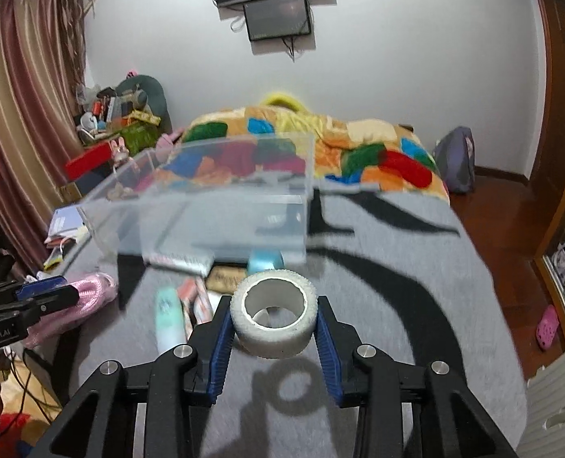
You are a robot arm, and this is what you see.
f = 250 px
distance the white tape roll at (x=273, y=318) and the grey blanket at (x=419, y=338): 4.4 inches
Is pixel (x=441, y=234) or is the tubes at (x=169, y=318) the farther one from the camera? pixel (x=441, y=234)
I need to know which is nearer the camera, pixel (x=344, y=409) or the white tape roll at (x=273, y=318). pixel (x=344, y=409)
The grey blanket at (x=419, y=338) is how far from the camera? 5.9 inches
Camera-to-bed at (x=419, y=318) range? 6.4 inches
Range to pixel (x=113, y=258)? 10.0 inches
